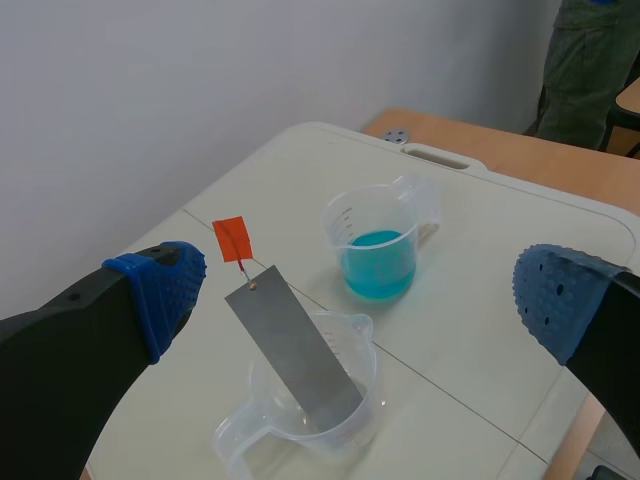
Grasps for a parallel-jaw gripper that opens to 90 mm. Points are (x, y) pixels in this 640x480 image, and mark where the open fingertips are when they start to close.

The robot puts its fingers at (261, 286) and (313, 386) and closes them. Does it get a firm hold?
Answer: No

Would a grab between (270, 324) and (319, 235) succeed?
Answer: No

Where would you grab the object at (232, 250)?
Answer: [[218, 280], [288, 258]]

